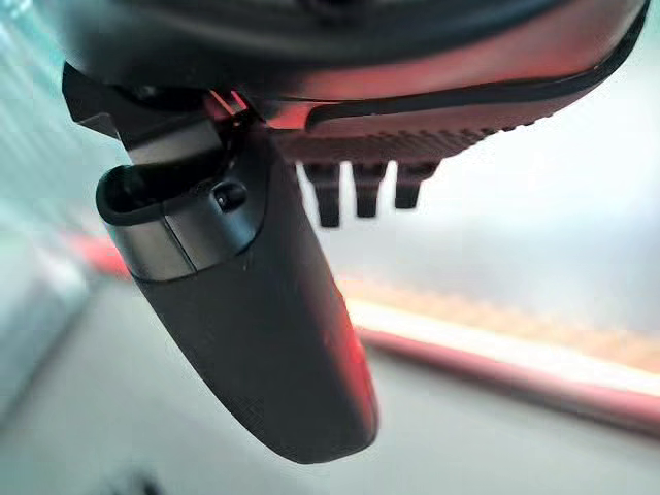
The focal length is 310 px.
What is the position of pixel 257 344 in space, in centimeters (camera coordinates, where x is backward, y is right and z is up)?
(-6.1, -1.4, -1.7)

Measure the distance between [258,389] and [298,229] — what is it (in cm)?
3.5

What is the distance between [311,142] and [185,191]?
0.031m

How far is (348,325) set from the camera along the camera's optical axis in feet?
0.238

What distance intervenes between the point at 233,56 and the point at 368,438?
0.082 meters

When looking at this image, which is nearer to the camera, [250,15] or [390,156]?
[250,15]

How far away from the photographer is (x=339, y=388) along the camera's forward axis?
68 millimetres

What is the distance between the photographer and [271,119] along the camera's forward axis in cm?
6.1

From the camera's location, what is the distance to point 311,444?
7.4 cm

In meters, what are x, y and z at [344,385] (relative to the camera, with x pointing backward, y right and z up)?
(-0.068, 0.004, -0.028)

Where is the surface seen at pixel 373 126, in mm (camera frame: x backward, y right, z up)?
(-63, 9, 26)

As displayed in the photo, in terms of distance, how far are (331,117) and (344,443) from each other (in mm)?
73

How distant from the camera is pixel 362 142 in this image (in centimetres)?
7.2

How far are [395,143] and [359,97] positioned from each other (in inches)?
0.80

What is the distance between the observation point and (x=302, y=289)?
2.38 inches

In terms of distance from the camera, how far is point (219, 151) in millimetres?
55

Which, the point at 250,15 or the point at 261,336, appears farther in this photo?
the point at 261,336

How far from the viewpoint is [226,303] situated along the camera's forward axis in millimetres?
57

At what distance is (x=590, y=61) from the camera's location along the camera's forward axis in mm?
51

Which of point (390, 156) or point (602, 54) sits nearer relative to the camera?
point (602, 54)
